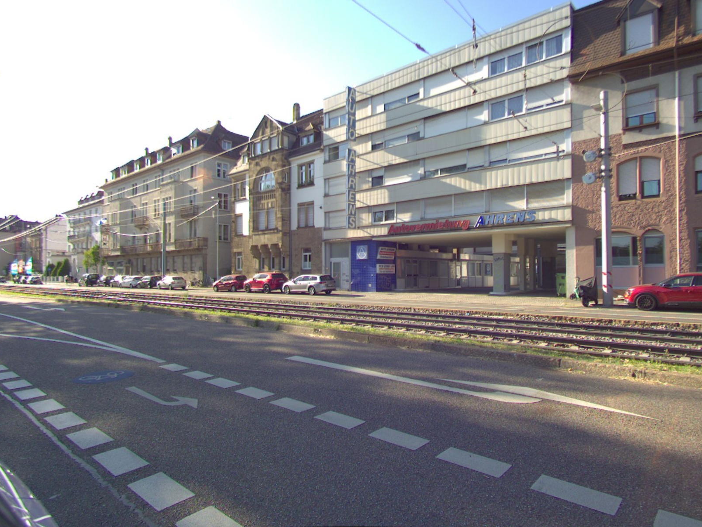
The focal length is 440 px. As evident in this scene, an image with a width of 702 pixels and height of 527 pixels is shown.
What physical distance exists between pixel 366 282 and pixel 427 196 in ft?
26.8

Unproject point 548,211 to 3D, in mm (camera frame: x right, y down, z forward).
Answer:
(11187, -2826, 24685)

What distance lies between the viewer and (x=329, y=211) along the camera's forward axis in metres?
36.7

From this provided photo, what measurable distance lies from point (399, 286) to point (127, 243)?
47479 mm

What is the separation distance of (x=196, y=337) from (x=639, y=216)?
22034mm

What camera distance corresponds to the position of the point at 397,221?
32101 mm

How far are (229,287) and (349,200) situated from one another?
13.7m

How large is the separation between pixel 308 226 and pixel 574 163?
2188 centimetres

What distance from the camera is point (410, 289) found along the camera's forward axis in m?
36.6

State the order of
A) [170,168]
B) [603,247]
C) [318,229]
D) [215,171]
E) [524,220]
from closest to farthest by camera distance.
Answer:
[603,247] → [524,220] → [318,229] → [215,171] → [170,168]

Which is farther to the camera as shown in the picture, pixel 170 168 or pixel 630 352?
pixel 170 168

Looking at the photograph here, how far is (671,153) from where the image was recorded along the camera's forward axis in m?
21.0

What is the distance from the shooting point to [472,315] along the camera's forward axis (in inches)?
608

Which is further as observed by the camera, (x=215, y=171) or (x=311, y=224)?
(x=215, y=171)

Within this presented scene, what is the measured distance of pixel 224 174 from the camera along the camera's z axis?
53739 mm

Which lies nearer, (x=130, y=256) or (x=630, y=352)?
(x=630, y=352)

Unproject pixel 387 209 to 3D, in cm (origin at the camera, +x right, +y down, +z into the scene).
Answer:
(273, -392, 3276)

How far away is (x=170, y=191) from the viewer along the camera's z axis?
54.2 meters

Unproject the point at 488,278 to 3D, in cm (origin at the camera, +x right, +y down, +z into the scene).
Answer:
(1491, 157, 4751)

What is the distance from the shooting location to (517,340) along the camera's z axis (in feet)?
33.8

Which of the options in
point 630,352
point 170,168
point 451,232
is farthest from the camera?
point 170,168

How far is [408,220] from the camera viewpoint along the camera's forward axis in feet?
103

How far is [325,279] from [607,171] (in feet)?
60.8
